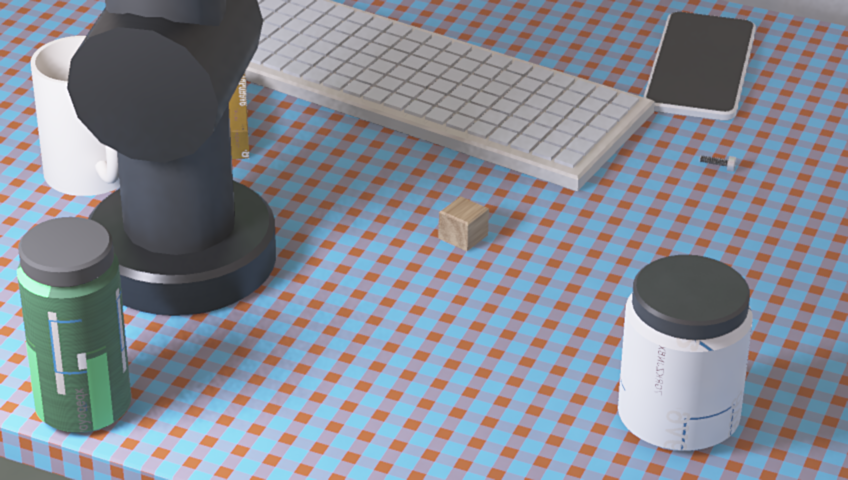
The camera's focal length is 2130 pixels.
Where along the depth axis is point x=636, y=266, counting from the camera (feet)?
5.0
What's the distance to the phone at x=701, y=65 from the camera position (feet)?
5.7
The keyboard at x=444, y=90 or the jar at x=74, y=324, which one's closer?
jar
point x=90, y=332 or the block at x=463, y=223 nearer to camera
point x=90, y=332
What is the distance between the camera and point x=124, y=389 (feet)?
4.5
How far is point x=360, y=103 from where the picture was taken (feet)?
5.5
